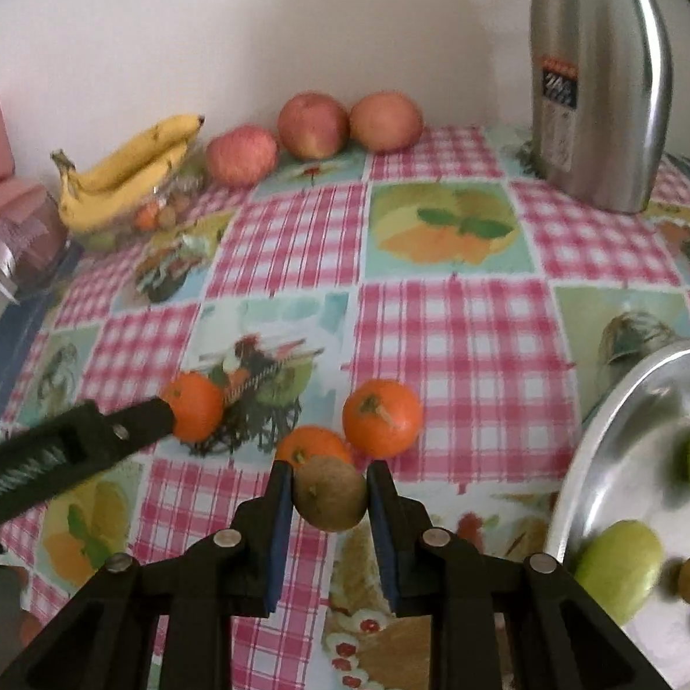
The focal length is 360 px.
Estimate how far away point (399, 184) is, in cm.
26.8
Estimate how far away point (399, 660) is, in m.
0.122
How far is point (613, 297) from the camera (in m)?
0.168
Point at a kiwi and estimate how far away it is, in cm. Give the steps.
Pixel: (329, 490)
Opposite edges: (330, 456), (330, 532)
Apparent span = 532 − 456 = 76 px
True span ≈ 2.5 cm
Depth = focal length × true span ÷ apparent span = 360 × 2.5 ÷ 76 = 11.8 cm
